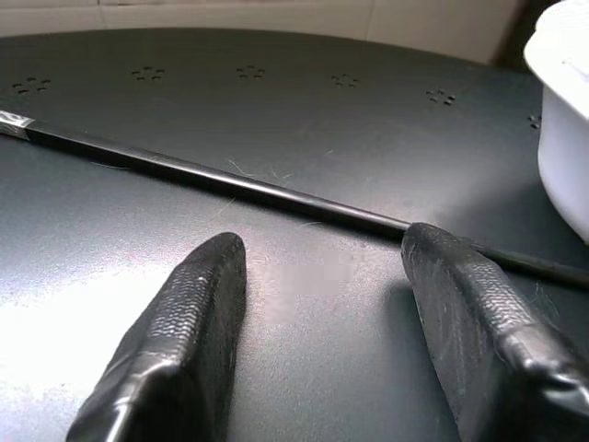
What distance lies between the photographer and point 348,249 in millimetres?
123

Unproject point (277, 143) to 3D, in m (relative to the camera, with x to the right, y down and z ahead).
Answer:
(-0.008, -0.033, 0.168)

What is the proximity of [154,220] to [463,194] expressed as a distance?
119 millimetres

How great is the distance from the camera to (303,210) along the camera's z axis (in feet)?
0.432

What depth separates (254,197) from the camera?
0.441 ft

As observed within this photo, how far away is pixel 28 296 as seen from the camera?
10.2 centimetres

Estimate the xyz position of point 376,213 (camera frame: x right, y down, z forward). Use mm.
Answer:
(30, -1, 136)

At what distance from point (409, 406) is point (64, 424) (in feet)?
0.249

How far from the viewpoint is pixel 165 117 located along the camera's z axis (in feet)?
0.573

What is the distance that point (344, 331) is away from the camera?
4.02 inches

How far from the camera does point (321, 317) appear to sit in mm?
104

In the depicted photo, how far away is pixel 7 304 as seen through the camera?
0.326 feet

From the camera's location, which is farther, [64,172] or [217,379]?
[64,172]

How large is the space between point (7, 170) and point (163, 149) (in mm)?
55

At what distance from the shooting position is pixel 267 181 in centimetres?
14.4

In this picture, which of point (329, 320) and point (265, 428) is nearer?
point (265, 428)

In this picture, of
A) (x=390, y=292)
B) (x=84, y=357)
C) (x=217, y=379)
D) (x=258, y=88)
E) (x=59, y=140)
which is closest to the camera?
(x=217, y=379)

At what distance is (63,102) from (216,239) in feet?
0.435

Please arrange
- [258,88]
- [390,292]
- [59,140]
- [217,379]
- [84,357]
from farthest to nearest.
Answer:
[258,88] → [59,140] → [390,292] → [84,357] → [217,379]

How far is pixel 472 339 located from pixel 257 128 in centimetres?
13.8

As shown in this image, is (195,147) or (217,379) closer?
(217,379)

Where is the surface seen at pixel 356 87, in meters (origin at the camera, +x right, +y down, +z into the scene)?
(0.038, -0.080, 0.230)
